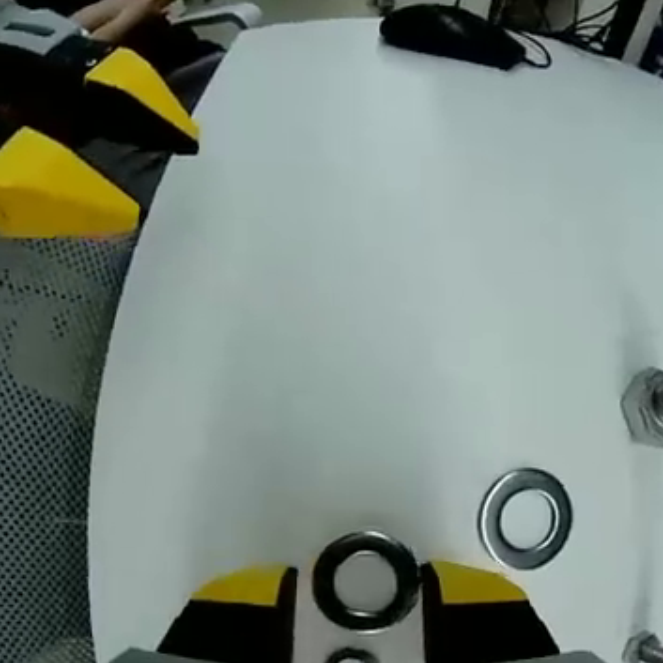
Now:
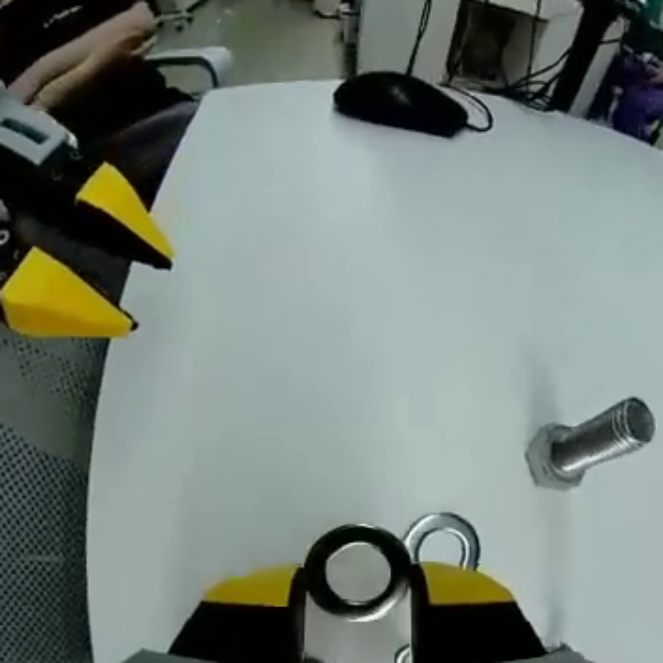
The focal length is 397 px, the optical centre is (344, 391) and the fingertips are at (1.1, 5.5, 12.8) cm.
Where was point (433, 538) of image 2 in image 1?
[519, 500]
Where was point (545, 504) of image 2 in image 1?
[641, 461]
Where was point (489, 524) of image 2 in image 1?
[579, 485]
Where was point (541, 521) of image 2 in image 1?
[637, 480]
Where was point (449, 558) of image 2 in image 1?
[535, 525]
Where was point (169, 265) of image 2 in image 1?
[196, 150]
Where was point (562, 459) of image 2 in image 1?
out of view
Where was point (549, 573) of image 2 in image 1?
[642, 542]
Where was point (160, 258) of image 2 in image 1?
[184, 140]
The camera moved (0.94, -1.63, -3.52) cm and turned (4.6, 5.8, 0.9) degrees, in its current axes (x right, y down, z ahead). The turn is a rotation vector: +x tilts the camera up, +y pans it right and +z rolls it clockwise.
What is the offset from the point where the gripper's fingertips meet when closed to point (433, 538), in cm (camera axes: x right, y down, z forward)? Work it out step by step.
Match in image 1: (519, 500)
Lens distortion: too large to triangulate
Depth ≈ 16.5 cm
Right of the camera ≈ 4.0 cm
Down from the camera ≈ 6.6 cm
Offset = (right, down, depth) - fingertips = (4.0, 6.6, 16.5) - (1.1, 5.5, 12.8) = (2.9, 1.1, 3.7) cm
Would closing now pinch that exact spot? no
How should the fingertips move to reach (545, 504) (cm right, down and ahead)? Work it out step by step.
Match in image 1: (641, 461)
Lens distortion: too large to triangulate
Depth ≈ 17.1 cm
Right of the camera ≈ 9.9 cm
Down from the camera ≈ 5.5 cm
Offset = (right, down, depth) - fingertips = (9.9, 5.5, 17.1) - (1.1, 5.5, 12.8) = (8.8, 0.0, 4.3) cm
Would closing now pinch that exact spot? no
